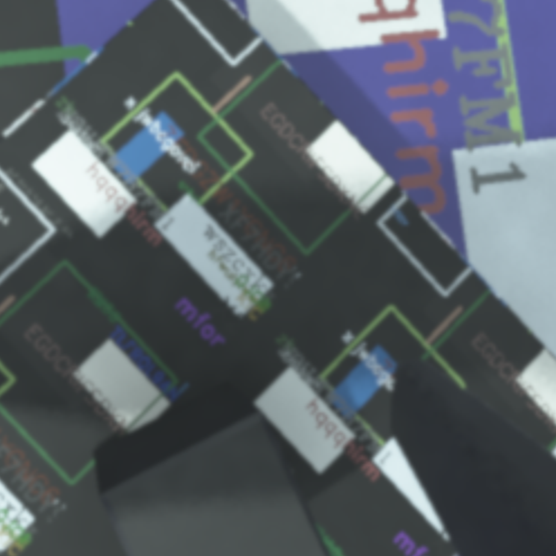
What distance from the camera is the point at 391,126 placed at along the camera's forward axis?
8.07 inches

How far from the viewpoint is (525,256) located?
0.709 feet

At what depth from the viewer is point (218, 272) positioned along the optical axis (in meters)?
0.170

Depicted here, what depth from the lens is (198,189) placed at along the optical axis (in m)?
0.168

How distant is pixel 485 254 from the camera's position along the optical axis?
0.213m

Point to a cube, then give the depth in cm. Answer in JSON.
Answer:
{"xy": [211, 519], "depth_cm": 13.9}

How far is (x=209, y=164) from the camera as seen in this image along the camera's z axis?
16.8 cm

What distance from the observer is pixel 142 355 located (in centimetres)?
16.6

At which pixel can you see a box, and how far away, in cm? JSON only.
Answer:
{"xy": [128, 314], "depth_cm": 16.5}
